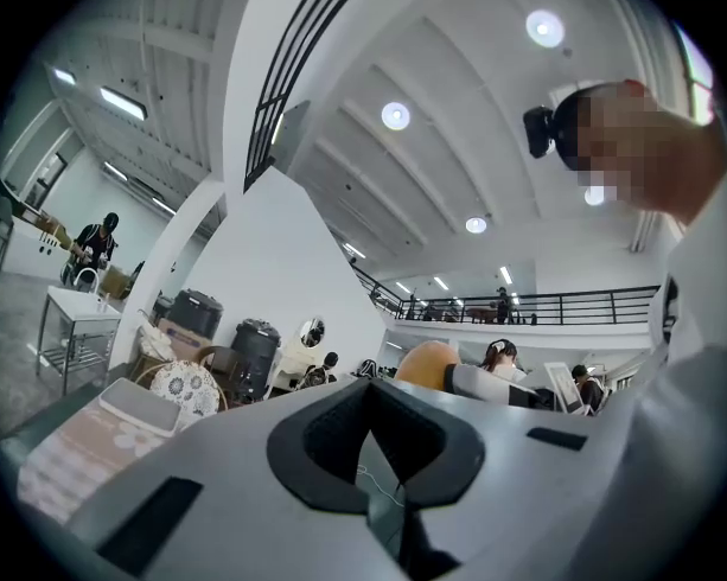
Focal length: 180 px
What depth would a depth sensor at the camera report for the surface at (388, 293)?
A: 690 centimeters
B: 391 centimeters
=> A
Quick one: depth of the surface at (460, 339)?
A: 304 centimeters
B: 439 centimeters
C: 145 centimeters
D: 210 centimeters
=> B
Camera distance of the surface at (340, 294)?
A: 357 centimeters
B: 622 centimeters
=> A
